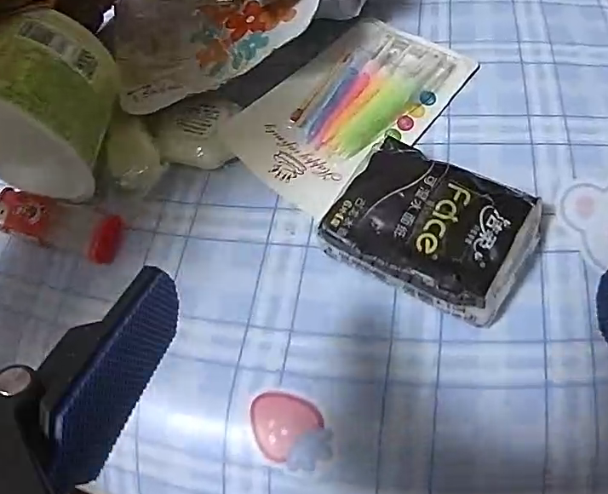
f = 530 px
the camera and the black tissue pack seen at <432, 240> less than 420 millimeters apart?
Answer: Yes.
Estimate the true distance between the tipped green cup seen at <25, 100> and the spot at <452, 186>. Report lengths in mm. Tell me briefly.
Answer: About 161 millimeters, straight-line.
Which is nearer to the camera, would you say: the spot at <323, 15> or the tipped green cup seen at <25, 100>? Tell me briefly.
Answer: Closer: the tipped green cup seen at <25, 100>
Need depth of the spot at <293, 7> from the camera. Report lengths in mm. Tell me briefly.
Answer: Roughly 222 millimeters.
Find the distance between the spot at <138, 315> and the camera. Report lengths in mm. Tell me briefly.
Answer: About 103 millimeters.
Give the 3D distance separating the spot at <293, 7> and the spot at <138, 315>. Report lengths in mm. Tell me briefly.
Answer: Straight line: 174 millimeters.
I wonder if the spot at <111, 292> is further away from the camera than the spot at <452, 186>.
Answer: Yes.
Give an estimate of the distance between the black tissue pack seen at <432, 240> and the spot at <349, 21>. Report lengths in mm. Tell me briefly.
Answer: The distance is about 148 millimeters.
